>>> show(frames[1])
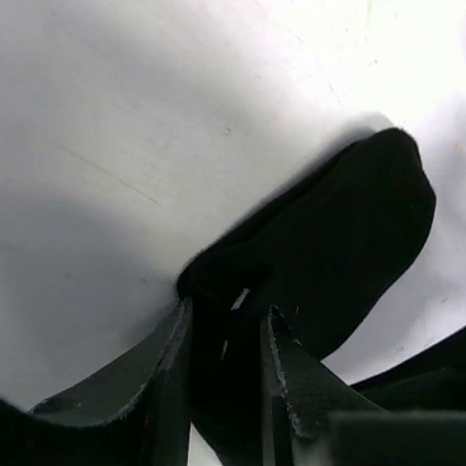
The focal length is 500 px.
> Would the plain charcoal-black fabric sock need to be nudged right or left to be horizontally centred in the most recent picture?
Left
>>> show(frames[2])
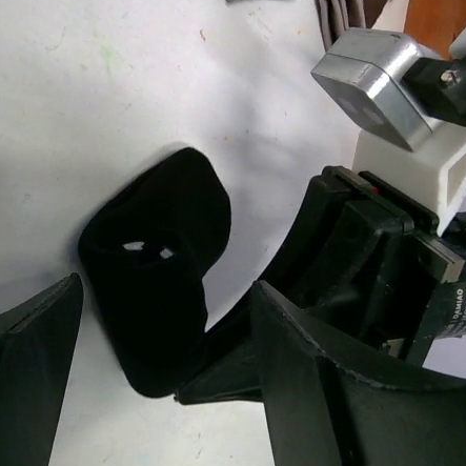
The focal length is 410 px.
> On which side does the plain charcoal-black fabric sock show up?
Left
